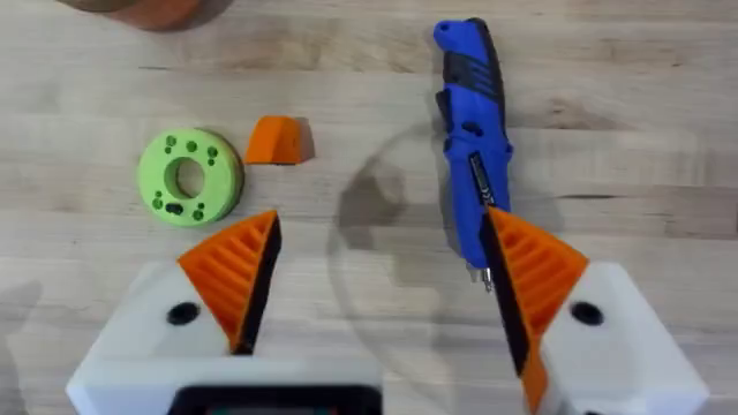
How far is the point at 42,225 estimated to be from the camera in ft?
1.333

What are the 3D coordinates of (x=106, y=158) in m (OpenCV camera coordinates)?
(-0.252, -0.041, 0.397)

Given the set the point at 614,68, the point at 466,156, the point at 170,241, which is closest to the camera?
the point at 466,156

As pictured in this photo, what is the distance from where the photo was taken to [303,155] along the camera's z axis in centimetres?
38.5

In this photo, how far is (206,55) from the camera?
15.08 inches

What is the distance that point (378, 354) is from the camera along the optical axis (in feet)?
1.297

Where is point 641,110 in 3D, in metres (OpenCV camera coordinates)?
(0.231, -0.079, 0.363)

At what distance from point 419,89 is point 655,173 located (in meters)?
0.219

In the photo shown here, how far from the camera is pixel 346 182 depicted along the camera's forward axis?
38.4 cm

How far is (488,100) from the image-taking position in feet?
1.098

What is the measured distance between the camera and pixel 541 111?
36.9 cm

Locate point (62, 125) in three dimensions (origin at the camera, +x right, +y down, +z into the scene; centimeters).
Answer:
(-29.4, -7.2, 39.7)

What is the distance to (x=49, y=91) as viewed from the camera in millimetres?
395

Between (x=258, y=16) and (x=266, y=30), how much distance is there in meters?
0.014

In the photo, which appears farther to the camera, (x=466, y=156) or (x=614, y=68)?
(x=614, y=68)

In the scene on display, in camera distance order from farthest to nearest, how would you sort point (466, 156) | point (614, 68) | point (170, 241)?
1. point (170, 241)
2. point (614, 68)
3. point (466, 156)

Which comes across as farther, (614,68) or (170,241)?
(170,241)

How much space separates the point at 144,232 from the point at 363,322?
0.225 m

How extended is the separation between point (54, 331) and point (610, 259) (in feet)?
1.744

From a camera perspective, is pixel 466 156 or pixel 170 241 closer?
pixel 466 156

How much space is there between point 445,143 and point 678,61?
212 mm

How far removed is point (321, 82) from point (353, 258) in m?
0.163

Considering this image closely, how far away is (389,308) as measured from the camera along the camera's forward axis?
15.40 inches
